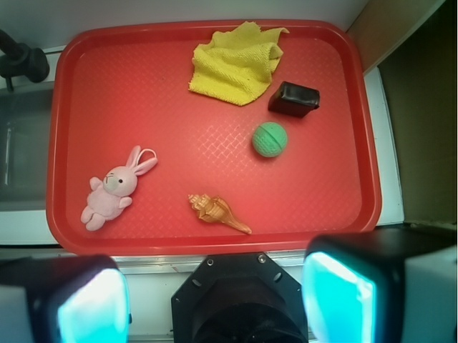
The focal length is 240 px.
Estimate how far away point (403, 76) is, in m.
0.277
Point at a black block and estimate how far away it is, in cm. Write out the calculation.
Location: (293, 98)
Edge pixels: (272, 95), (319, 106)
Apparent size = sqrt((319 - 272)^2 + (106 - 95)^2) = 48 px
Real size: about 5.8 cm
Depth = focal length * real size / apparent size = 240 * 5.8 / 48 = 29.0 cm
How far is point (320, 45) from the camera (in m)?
0.318
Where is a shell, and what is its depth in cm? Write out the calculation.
Location: (218, 213)
Edge pixels: (217, 222), (224, 200)
Apparent size = sqrt((224 - 217)^2 + (222 - 200)^2) = 23 px
Real size: about 2.8 cm
Depth = focal length * real size / apparent size = 240 * 2.8 / 23 = 29.2 cm
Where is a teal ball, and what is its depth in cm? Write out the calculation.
Location: (270, 139)
Edge pixels: (262, 155), (277, 123)
Apparent size = sqrt((277 - 262)^2 + (155 - 123)^2) = 35 px
Real size: about 4.1 cm
Depth = focal length * real size / apparent size = 240 * 4.1 / 35 = 28.1 cm
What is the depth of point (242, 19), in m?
0.310
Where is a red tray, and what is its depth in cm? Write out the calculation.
Location: (71, 86)
Edge pixels: (49, 141), (371, 133)
Apparent size = sqrt((371 - 49)^2 + (141 - 133)^2) = 322 px
Real size: about 40.4 cm
Depth = focal length * real size / apparent size = 240 * 40.4 / 322 = 30.1 cm
